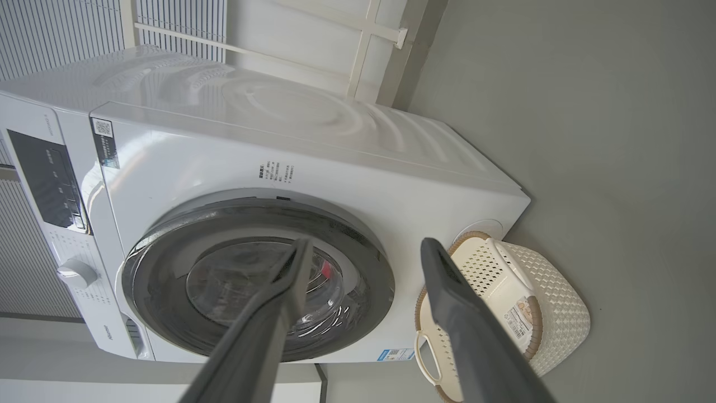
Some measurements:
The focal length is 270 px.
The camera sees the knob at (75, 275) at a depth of 47 cm.
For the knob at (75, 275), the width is 6 cm.
